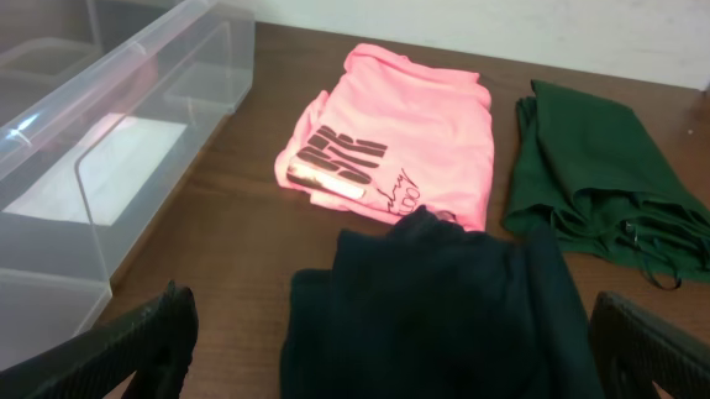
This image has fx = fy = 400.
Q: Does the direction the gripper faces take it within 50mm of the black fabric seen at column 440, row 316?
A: No.
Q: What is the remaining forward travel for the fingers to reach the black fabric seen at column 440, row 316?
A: Approximately 11.3cm.
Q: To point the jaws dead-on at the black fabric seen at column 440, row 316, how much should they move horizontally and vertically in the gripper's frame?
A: Right 2.9cm, down 10.7cm.
